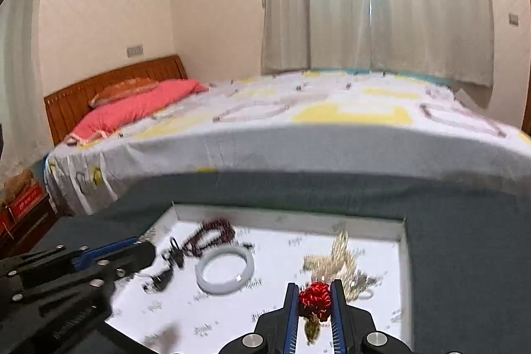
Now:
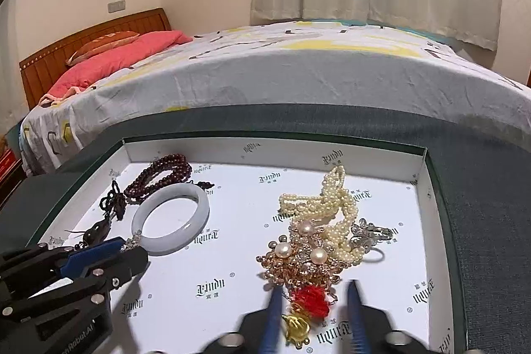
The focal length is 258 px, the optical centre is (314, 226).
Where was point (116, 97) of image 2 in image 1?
[147, 151]
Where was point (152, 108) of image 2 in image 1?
[183, 166]
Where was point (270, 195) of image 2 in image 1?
[297, 255]
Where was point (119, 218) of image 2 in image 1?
[181, 268]
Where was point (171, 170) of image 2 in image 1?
[219, 233]
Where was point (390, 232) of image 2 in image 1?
[378, 278]
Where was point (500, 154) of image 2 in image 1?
[478, 203]
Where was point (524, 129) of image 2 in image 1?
[503, 175]
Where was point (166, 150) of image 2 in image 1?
[213, 215]
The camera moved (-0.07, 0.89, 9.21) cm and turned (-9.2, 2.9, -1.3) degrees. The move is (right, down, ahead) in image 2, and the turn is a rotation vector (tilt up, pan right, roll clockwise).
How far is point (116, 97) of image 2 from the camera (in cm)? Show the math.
In image 1: (147, 151)
Lens distortion: too large to triangulate
Estimated depth ≈ 43.1 cm
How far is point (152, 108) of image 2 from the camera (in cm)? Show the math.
In image 1: (183, 166)
Lens distortion: too large to triangulate
Estimated depth ≈ 42.7 cm
